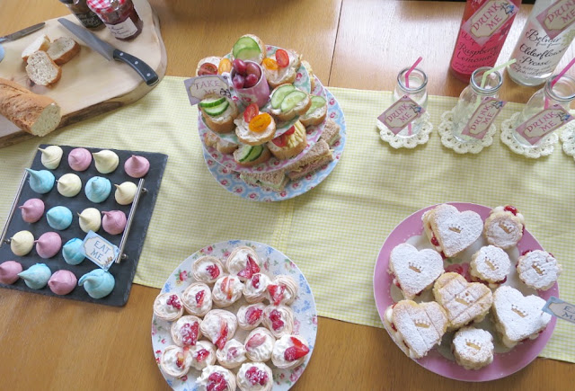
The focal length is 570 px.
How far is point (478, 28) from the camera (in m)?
0.867
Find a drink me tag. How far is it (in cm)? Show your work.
Pixel: (544, 123)
Edges: (521, 135), (566, 111)
Apparent size = √((566 - 521)² + (135 - 111)²) = 51 px
Actual size ≈ 7.7 cm
Depth = focal length × actual size / apparent size = 570 × 7.7 / 51 = 86.1 cm
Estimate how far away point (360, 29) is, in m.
1.082
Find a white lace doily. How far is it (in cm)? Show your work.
Pixel: (526, 150)
Edges: (501, 130), (552, 151)
Apparent size = √((552 - 501)² + (151 - 130)²) = 55 px
Actual size ≈ 9.0 cm
Depth = focal length × actual size / apparent size = 570 × 9.0 / 55 = 93.3 cm
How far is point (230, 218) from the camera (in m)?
0.954
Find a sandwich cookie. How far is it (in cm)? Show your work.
Pixel: (416, 326)
Edges: (384, 321), (445, 331)
Apparent size = √((445 - 384)² + (331 - 321)²) = 62 px
Actual size ≈ 8.4 cm
Depth = focal length × actual size / apparent size = 570 × 8.4 / 62 = 77.2 cm
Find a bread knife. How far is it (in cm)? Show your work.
Pixel: (111, 51)
Edges: (58, 19), (158, 80)
Apparent size = √((158 - 58)² + (80 - 19)²) = 117 px
Actual size ≈ 22.6 cm
Depth = focal length × actual size / apparent size = 570 × 22.6 / 117 = 110.1 cm
